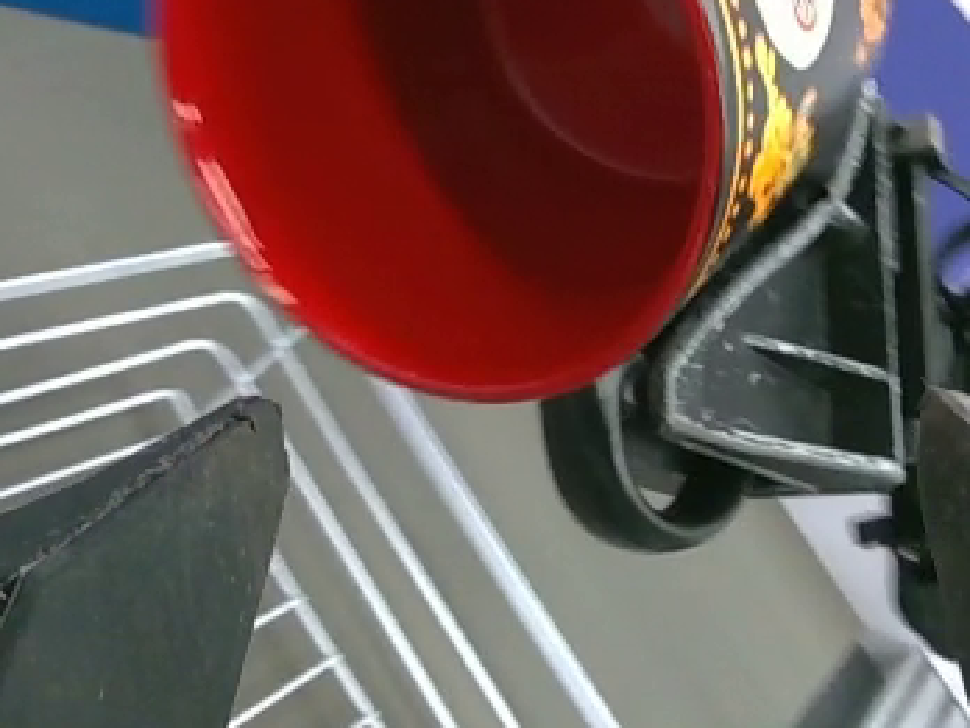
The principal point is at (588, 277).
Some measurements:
Give the vector from the gripper fingertips to the mug in cm, in the camera frame with x right, y up, z forward.
[-1.5, 7.5, 7.6]
